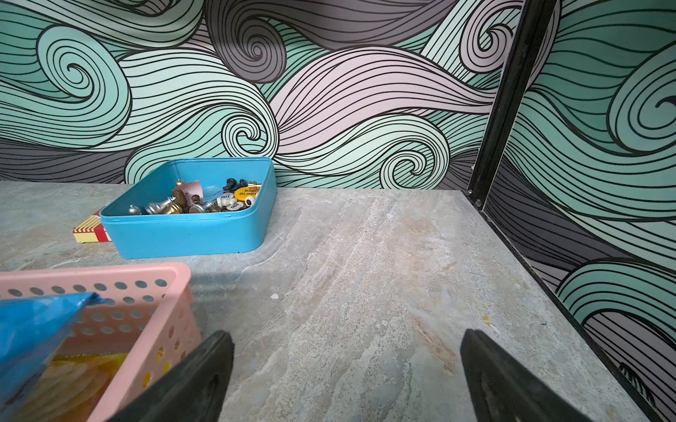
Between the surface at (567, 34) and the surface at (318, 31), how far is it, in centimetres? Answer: 36.8 centimetres.
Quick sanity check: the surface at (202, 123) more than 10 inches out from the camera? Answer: Yes.
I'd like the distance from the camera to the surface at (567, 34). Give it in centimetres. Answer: 34.0 centimetres.
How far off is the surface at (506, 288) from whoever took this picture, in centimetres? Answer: 28.6 centimetres.
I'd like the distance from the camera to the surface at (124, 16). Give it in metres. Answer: 0.384 metres.
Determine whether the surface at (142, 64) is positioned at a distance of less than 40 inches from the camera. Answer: Yes.
